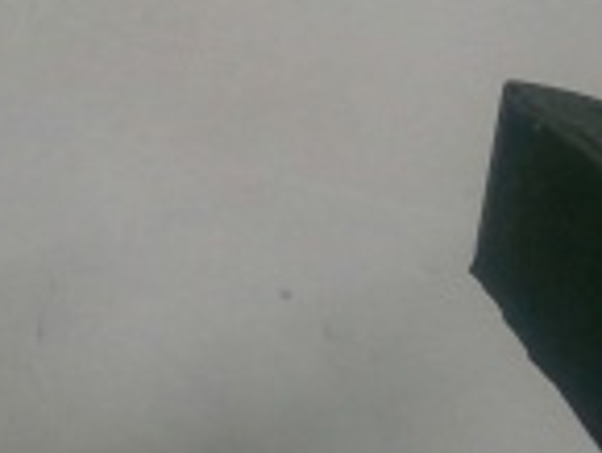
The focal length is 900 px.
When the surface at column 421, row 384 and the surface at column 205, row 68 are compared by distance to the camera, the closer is the surface at column 421, row 384.
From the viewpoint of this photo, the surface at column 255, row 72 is 7.7 in away.
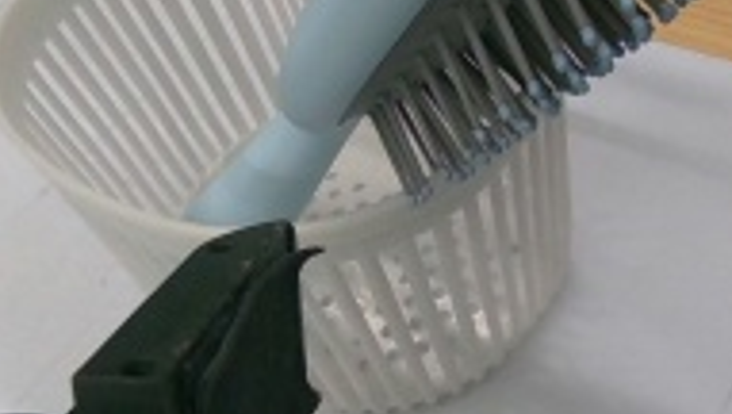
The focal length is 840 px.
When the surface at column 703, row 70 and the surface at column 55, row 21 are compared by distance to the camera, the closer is the surface at column 55, row 21.
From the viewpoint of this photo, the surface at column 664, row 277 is 9.0 in away.
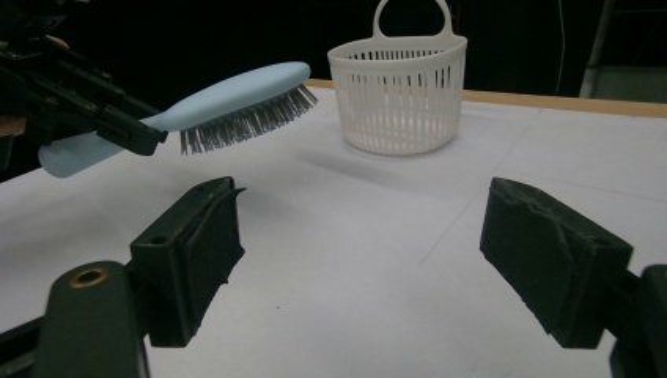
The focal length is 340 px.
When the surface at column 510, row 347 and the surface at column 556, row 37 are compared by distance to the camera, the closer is the surface at column 510, row 347.
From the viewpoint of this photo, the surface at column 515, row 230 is 3.4 in away.
